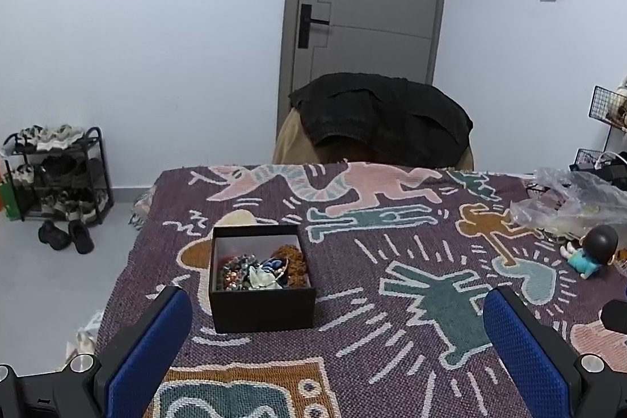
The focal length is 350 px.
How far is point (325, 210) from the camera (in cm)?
57.7
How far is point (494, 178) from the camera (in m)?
0.75
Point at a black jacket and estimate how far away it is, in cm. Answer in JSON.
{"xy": [380, 117], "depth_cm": 88.3}
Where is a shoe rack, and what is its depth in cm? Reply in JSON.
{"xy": [60, 177], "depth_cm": 144.5}
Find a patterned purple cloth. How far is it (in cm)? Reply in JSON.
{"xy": [373, 336], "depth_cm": 34.5}
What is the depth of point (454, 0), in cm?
165.3
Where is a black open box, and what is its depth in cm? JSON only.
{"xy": [262, 302], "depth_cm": 31.7}
